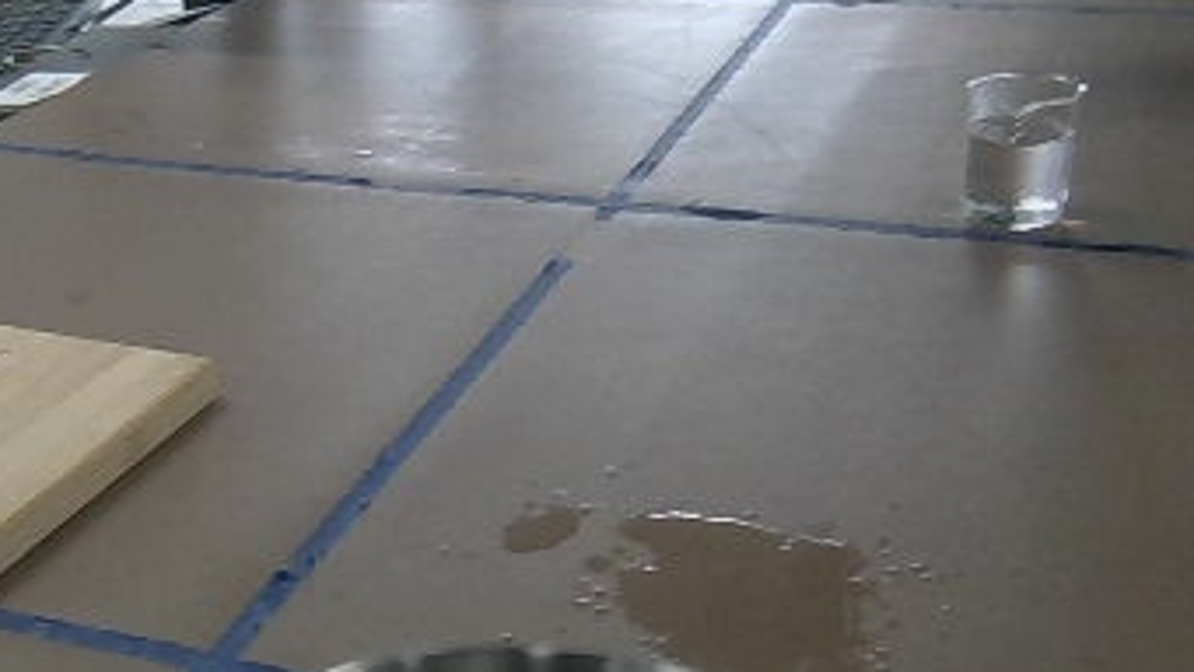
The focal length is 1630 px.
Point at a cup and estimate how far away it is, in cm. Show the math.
Pixel: (1020, 120)
Opposite edges: (1021, 229), (1026, 75)
Size in pixels = sqrt((1026 - 1021)**2 + (229 - 75)**2) = 154 px
True size ~ 7.0 cm
Distance = focal length * true size / size in pixels = 1630 * 7.0 / 154 = 74.1 cm
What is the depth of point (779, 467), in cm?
56.5
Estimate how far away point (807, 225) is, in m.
0.760
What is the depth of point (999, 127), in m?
0.728
